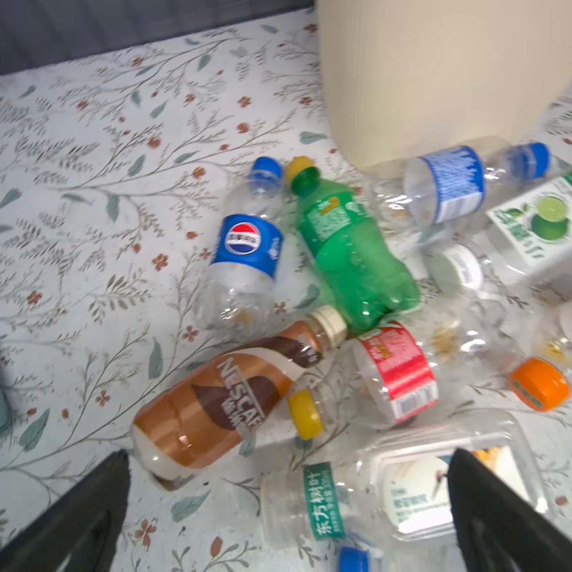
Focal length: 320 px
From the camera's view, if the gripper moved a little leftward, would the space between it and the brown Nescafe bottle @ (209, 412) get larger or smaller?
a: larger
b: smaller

b

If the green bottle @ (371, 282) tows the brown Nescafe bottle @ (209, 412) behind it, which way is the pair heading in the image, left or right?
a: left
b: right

b

